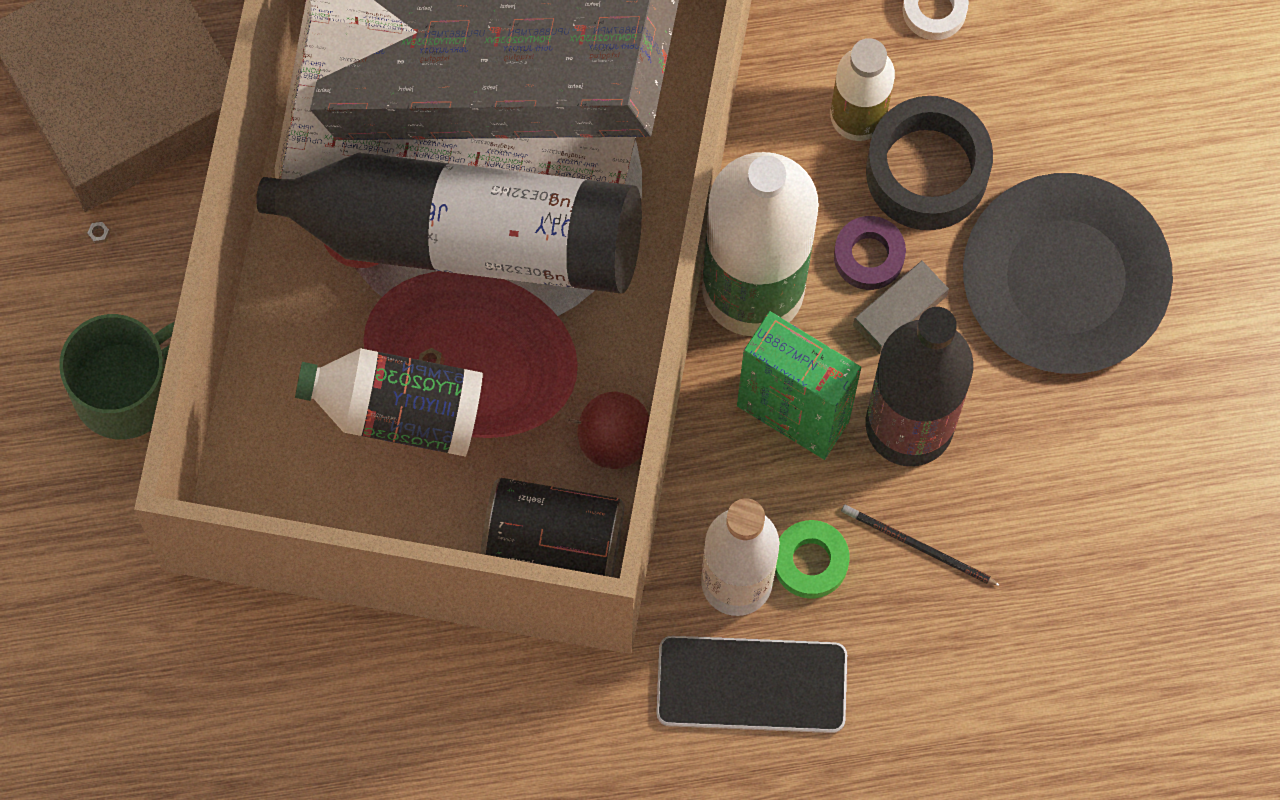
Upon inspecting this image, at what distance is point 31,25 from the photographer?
3.574 meters

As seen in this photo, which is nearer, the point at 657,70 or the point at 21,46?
the point at 657,70

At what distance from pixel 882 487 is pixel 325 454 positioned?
0.471 m

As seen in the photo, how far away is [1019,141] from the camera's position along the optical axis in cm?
362.9

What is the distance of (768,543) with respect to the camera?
3368 mm

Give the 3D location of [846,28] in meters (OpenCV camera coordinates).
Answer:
(0.180, -0.323, 3.655)

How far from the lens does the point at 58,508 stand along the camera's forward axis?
3537 millimetres

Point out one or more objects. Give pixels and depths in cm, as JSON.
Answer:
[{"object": "mug", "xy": [115, 374], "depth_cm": 356.4}, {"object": "pencil", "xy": [917, 545], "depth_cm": 352.9}]

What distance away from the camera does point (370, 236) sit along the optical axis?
3.396 metres

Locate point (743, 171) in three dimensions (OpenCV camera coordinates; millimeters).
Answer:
(82, -181, 3333)

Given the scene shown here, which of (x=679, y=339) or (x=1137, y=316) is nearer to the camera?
(x=679, y=339)

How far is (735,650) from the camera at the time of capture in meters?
3.503

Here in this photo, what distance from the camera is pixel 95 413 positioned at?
3.477 m

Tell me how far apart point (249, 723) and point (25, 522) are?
25.8 cm

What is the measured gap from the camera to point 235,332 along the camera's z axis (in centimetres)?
357.6

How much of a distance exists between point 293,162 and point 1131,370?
0.734 meters

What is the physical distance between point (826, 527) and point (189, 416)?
0.540m

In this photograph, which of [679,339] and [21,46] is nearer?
[679,339]
